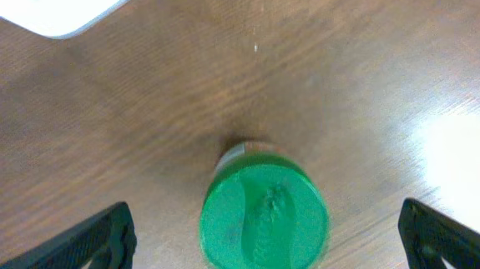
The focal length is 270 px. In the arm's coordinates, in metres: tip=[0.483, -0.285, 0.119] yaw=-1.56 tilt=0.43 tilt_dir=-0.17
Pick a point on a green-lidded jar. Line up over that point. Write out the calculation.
Green-lidded jar: at (264, 231)
Spot straight below the gripper: (260, 187)
Error right in the image ≈ 0.002 m
Error up in the image ≈ -0.022 m
Image right, in the arm's axes = (cos(yaw), sin(yaw)) = (cos(-1.56), sin(-1.56)) = (0.011, -1.000)
Image up, in the arm's axes = (-sin(yaw), cos(yaw)) = (1.000, 0.011)
Move = error right × image right + error up × image up = 0.002 × (0.011, -1.000) + (-0.022) × (1.000, 0.011) = (-0.022, -0.002) m
New position = tip + move = (0.483, -0.285) + (-0.022, -0.002) = (0.461, -0.287) m
Distance to move = √((-0.022)² + (-0.002)²) = 0.022 m
Already lined up (within 0.02 m)? 0.022 ≥ 0.02, so no
